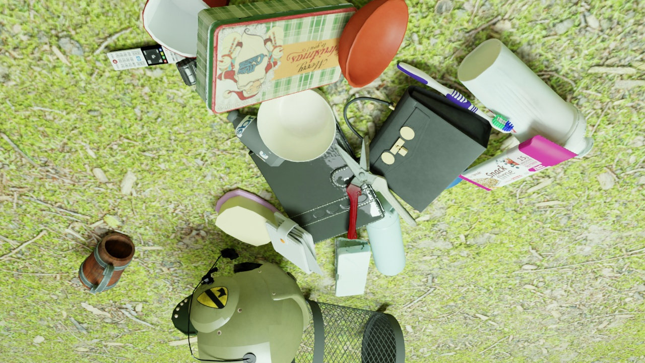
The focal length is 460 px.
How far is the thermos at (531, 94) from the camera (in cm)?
67.8
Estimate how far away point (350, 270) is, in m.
0.945
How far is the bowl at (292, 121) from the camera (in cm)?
68.4
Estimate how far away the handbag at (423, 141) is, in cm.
71.7
